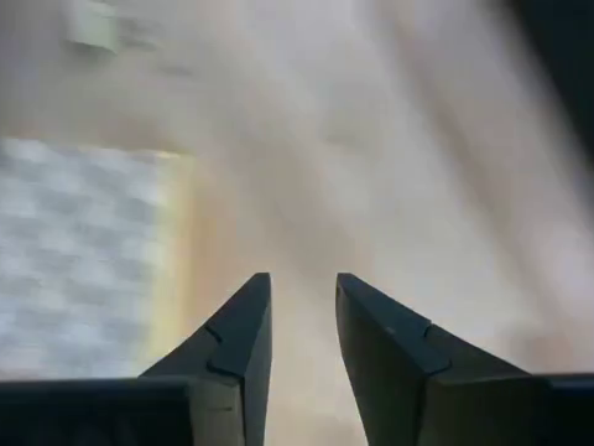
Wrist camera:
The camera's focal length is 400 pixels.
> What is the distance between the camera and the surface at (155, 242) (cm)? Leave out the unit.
15.6
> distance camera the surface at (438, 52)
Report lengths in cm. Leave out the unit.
16.4
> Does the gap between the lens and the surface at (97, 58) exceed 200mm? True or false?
False.
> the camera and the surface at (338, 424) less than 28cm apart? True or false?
True.
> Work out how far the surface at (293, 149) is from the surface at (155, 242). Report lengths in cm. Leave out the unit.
6.6
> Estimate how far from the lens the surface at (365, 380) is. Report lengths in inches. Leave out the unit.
3.4
